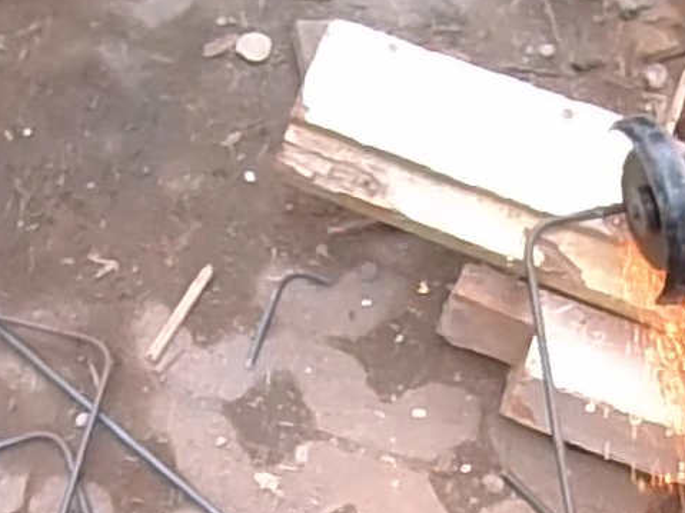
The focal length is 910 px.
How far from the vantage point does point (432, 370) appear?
2.296 ft

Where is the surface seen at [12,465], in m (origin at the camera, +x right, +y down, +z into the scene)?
(-0.243, 0.154, 0.644)

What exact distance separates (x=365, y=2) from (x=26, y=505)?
0.515 m

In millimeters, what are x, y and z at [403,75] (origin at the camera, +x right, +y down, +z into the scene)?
(40, -122, 627)

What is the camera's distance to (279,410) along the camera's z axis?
0.680 metres

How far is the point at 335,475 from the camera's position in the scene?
66.5 cm

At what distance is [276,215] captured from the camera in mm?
738

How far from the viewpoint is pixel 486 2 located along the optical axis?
833 mm

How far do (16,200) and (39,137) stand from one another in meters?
0.060

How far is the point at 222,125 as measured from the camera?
0.767 meters

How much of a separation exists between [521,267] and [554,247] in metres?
0.029

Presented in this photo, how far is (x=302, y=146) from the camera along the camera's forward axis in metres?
0.625

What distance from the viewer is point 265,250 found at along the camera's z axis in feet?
2.394

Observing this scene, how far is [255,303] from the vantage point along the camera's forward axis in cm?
71.2

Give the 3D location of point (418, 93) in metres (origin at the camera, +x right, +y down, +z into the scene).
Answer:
(0.050, -0.110, 0.627)
